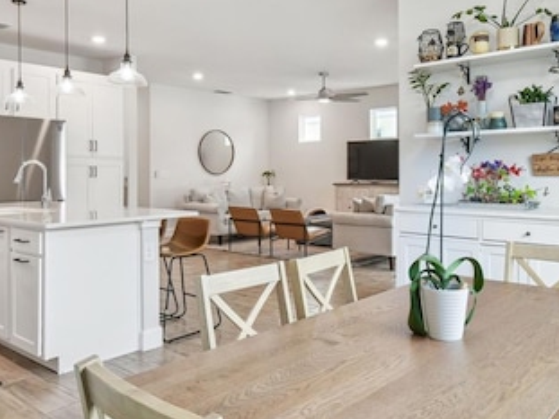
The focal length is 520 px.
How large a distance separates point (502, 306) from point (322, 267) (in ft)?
2.15

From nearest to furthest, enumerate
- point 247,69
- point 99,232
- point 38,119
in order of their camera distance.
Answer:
point 99,232
point 38,119
point 247,69

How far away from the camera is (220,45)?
6630 mm

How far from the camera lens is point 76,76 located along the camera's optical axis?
6.69 metres

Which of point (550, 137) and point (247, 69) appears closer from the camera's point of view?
point (550, 137)

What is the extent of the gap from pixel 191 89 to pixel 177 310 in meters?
6.19

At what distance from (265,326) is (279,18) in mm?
3141

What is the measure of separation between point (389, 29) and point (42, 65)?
430 centimetres

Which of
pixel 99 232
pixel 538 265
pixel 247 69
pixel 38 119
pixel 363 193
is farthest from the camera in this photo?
pixel 363 193

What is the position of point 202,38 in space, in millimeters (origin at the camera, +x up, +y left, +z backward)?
(2027, 879, -6283)

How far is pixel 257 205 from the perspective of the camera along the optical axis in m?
10.3

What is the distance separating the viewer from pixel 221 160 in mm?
10699

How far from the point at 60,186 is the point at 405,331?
5722 mm

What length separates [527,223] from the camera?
299cm

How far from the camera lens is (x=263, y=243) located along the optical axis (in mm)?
9029

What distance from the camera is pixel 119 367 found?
11.4 feet

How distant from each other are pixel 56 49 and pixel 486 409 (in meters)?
7.14

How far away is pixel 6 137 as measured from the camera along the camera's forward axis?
5.97m

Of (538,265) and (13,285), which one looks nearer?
(538,265)

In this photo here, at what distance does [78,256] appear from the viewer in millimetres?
3432

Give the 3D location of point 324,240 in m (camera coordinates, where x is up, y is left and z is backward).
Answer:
(-0.49, -0.78, -8.67)

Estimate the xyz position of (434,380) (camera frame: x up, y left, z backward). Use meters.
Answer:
(-0.38, -0.35, -1.14)
